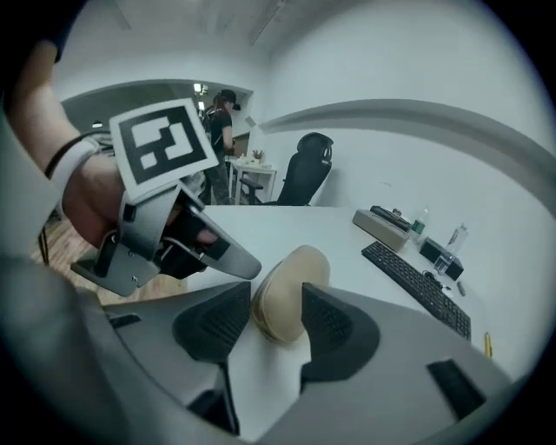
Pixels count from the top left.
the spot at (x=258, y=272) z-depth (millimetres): 153
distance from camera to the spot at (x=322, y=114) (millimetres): 1064
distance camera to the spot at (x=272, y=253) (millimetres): 291
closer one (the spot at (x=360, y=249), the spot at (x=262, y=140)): spot at (x=360, y=249)
